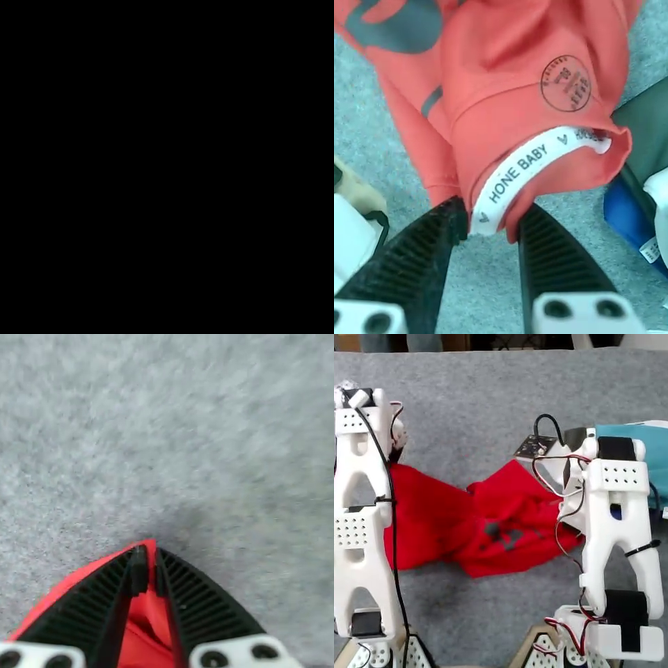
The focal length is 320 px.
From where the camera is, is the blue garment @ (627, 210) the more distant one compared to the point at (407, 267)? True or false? true
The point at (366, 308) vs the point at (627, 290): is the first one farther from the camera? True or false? false
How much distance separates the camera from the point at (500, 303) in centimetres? 28 centimeters
